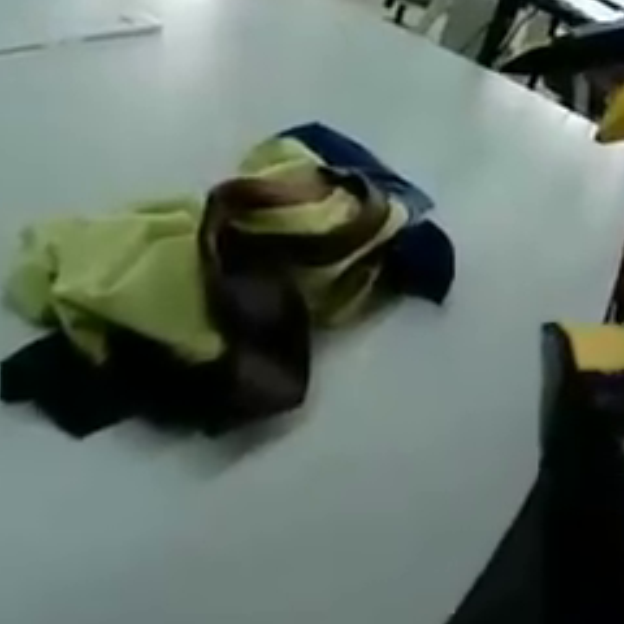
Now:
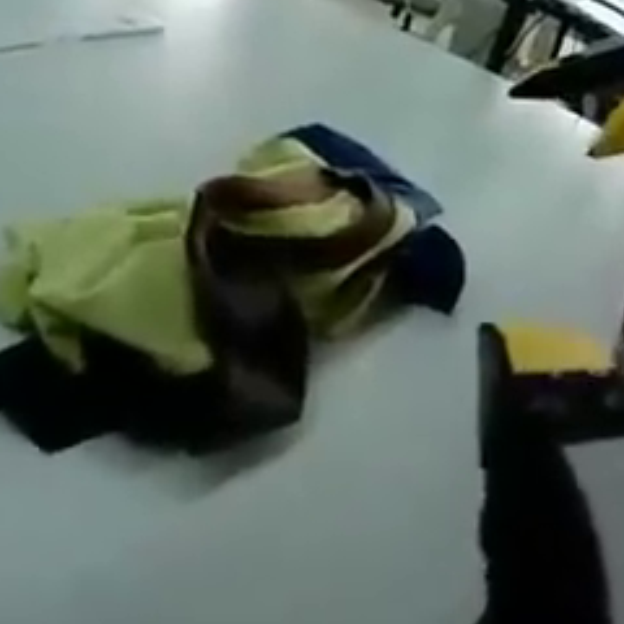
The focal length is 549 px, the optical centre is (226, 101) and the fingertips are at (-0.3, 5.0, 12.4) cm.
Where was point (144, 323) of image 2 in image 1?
[162, 317]
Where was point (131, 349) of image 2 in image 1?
[150, 341]
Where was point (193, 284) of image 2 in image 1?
[205, 280]
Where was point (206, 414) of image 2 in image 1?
[218, 401]
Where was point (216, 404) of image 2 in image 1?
[226, 392]
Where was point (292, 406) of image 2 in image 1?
[296, 392]
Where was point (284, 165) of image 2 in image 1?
[283, 163]
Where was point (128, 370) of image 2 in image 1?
[147, 360]
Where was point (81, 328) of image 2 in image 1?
[105, 323]
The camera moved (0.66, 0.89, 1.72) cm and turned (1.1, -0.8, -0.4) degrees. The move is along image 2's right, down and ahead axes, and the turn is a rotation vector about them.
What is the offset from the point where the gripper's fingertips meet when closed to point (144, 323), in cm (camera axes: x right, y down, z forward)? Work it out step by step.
Same point in image 1: (162, 317)
Lens distortion: significant, but it mostly cancels in the depth
Without the rotation = (162, 317) rotated by (-1.1, 0.8, 0.4) degrees = (168, 328)
Disparity in x = 168 - 144 = 24 px
Pixels from centre = 168 - 226 = -58 px
Depth = (focal length * move right - pixels from centre * move ahead) / disparity = (549 * 0.66 - (-58) * 1.72) / 24 = (362.34 - (-99.76)) / 24 = 462.1 / 24 = 19.3 cm
Right of the camera: about -3.1 cm
Down from the camera: about 8.3 cm
From the fingertips = (right, down, depth) - fingertips = (-3.1, 8.3, 19.3) - (-0.3, 5.0, 12.4) = (-2.8, 3.3, 6.9) cm
If I closed now, would that point be between the fingertips? no
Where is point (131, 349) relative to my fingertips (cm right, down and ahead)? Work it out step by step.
Same point in image 1: (150, 341)
Lens distortion: too large to triangulate
Depth by eye: about 21.4 cm
Right of the camera: about -4.1 cm
Down from the camera: about 10.6 cm
From the fingertips = (right, down, depth) - fingertips = (-4.1, 10.6, 21.4) - (-0.3, 5.0, 12.4) = (-3.8, 5.6, 9.0) cm
If I closed now, would that point be between the fingertips? no
